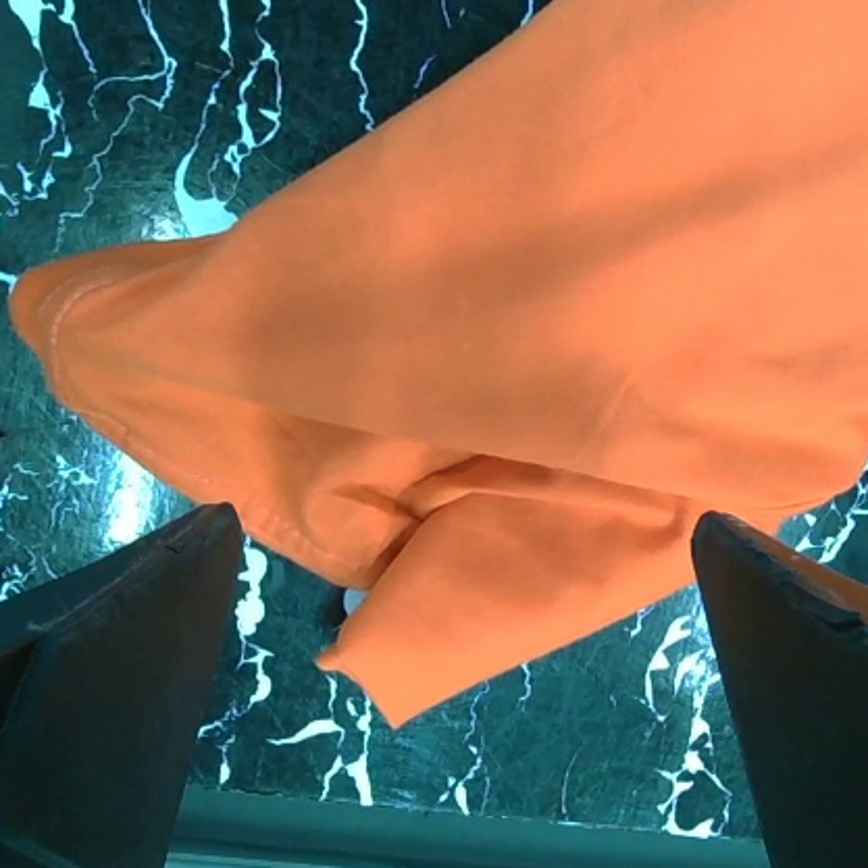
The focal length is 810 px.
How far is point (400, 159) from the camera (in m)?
0.19
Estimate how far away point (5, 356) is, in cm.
22.3
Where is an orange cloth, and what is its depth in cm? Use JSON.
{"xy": [781, 202], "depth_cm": 20.1}
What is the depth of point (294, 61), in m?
0.22
